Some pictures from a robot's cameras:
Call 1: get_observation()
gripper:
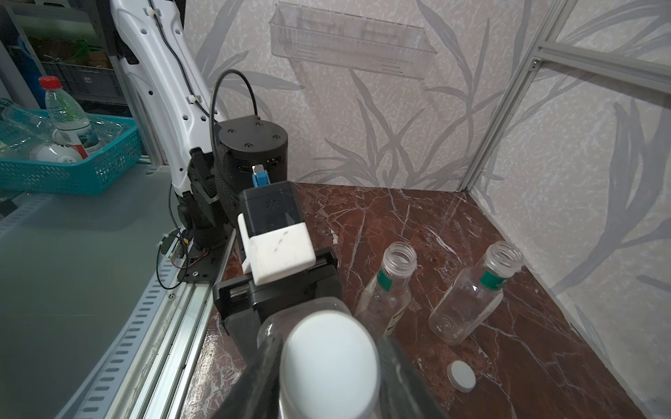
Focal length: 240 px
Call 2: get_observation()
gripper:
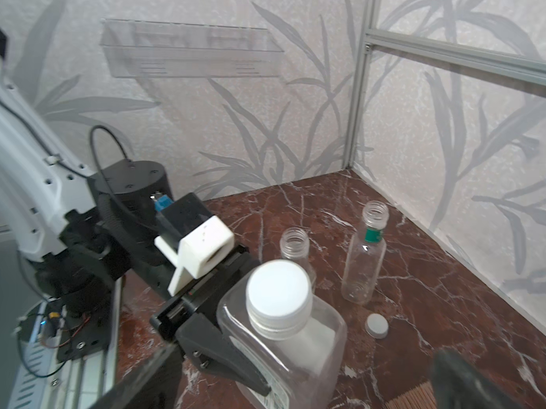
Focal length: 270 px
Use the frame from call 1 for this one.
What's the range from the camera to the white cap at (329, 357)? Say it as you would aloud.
Eight centimetres
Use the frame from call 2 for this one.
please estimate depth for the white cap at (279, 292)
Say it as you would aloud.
Sixteen centimetres
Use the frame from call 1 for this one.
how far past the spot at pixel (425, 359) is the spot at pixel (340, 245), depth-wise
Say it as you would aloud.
Seventeen centimetres
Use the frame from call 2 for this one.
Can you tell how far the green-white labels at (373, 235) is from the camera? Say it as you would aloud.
Forty-three centimetres
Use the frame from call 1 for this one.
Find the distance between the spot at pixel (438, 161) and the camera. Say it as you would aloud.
Seventy-nine centimetres
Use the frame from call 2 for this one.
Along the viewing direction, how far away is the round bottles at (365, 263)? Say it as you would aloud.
Forty-five centimetres
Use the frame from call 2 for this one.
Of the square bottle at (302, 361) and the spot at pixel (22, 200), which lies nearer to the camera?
The square bottle at (302, 361)
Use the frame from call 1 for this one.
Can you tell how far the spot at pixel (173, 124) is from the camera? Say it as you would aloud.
Twenty-eight centimetres
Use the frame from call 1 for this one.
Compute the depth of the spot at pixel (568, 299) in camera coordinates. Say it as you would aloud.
Fifty-two centimetres
